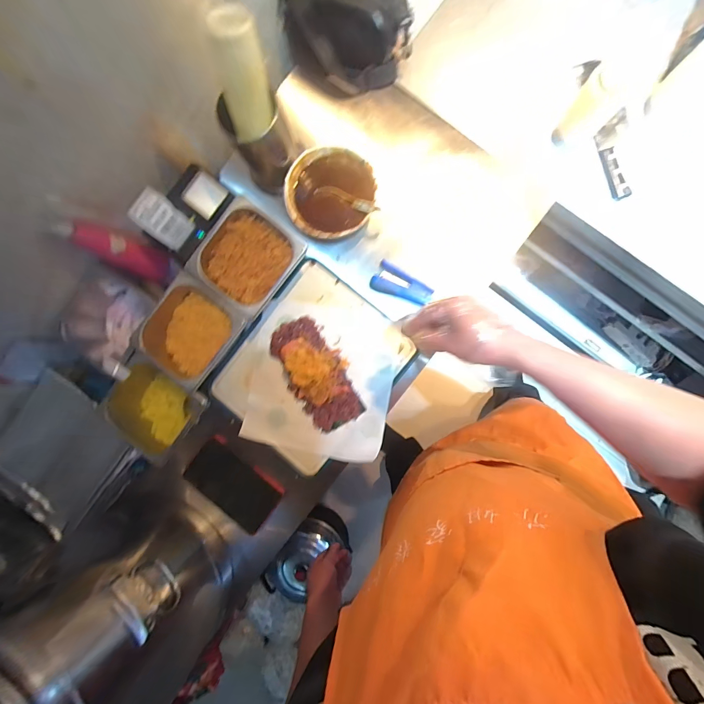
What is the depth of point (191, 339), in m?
0.63
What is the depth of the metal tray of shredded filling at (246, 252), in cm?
64.8
